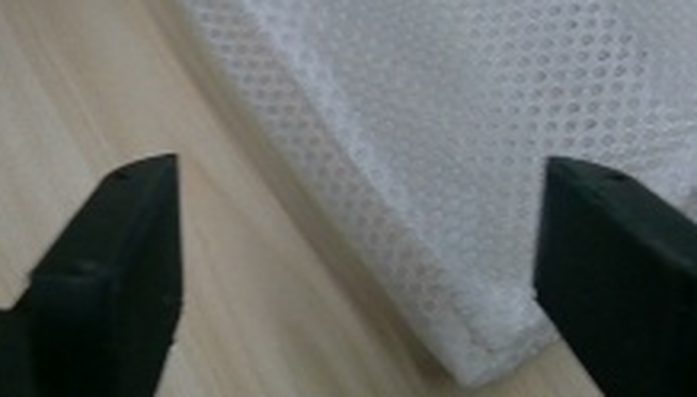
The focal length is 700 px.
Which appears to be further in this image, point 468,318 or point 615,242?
point 468,318

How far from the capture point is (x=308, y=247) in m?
0.169

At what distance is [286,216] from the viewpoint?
0.170 m

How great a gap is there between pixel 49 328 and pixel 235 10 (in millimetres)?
128

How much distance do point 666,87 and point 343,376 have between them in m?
0.103

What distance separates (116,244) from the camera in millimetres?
74

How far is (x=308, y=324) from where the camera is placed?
166mm

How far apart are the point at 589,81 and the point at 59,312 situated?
0.142 metres

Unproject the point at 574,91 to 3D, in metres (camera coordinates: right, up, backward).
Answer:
(0.054, 0.026, -0.172)

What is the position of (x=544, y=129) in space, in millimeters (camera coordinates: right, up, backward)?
(47, 17, -170)

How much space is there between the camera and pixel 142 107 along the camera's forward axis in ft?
0.582

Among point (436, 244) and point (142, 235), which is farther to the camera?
point (436, 244)

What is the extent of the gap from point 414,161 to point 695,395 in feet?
0.331

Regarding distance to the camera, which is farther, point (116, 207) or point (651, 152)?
point (651, 152)

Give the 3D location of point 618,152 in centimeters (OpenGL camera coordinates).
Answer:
(6.3, 1.1, -16.8)

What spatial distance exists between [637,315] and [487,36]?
0.355ft

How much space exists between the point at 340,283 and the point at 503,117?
56 millimetres

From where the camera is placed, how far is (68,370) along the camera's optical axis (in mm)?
69

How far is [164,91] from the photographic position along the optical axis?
7.00 inches

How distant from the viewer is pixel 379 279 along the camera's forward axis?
0.167 metres

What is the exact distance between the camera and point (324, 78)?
17.4 centimetres
